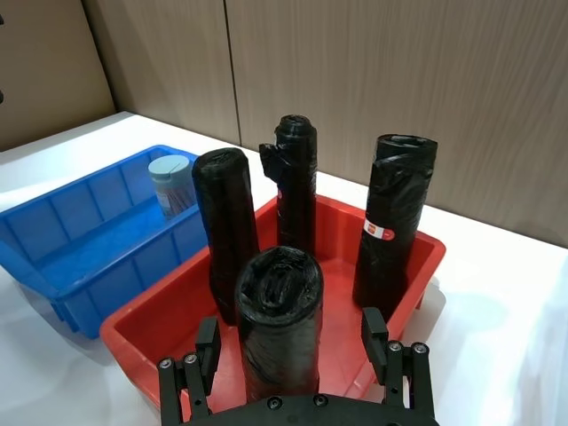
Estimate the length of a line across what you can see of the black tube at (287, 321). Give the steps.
Real span ≈ 3.6 cm
Edge pixels: (238, 325), (321, 320)
Span in pixels = √((321 − 238)² + (325 − 320)²) = 83 px
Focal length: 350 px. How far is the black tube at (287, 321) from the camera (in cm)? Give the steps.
Distance = focal length × real span ÷ span in pixels = 350 × 3.6 ÷ 83 = 15.2 cm
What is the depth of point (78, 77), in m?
0.747
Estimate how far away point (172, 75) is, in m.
0.673
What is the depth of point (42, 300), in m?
0.362
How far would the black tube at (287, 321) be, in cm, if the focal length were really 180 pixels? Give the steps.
Distance = focal length × real span ÷ span in pixels = 180 × 3.6 ÷ 83 = 7.8 cm
